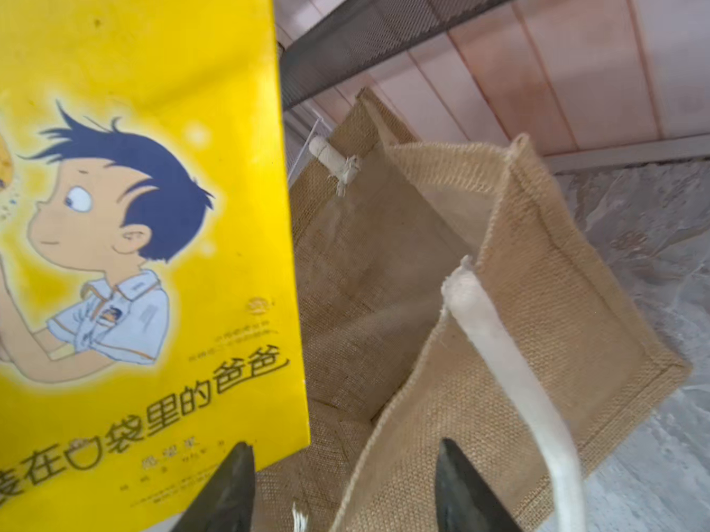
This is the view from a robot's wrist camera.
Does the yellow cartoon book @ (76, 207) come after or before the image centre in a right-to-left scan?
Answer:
after
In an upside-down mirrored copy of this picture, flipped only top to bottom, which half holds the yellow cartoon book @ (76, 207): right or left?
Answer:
left
